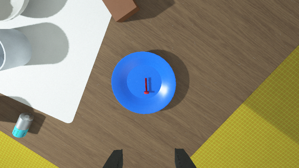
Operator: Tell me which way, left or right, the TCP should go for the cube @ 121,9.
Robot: Left for the cube @ 121,9.
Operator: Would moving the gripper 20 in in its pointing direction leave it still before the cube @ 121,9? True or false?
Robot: false
